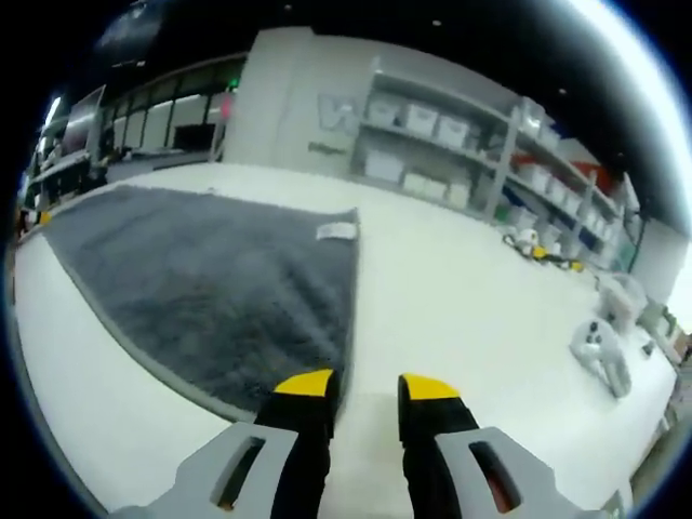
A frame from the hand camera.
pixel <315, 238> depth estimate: 0.29 m
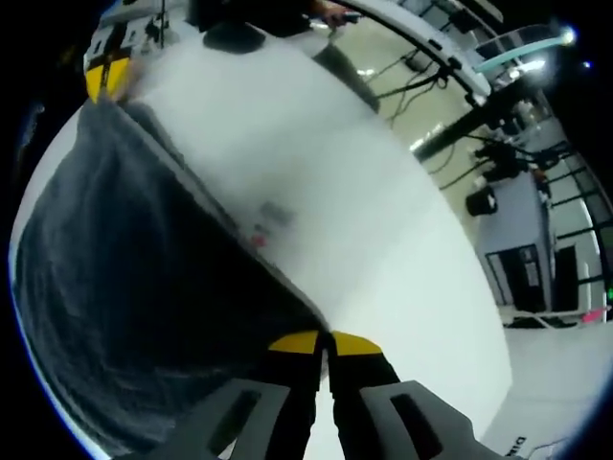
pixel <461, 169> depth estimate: 1.63 m
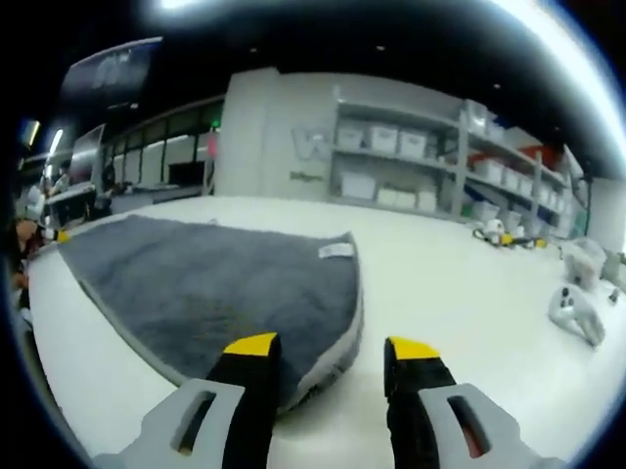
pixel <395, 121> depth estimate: 2.35 m
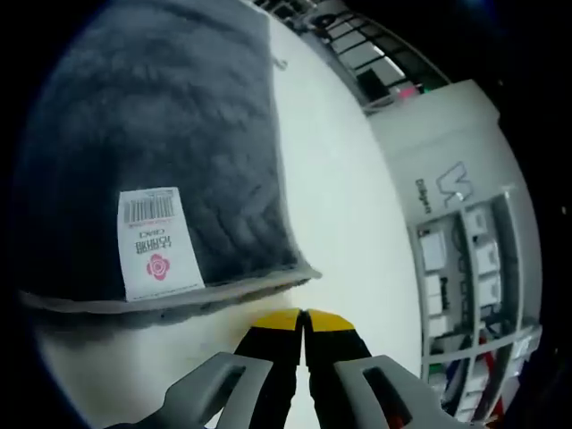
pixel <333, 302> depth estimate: 0.16 m
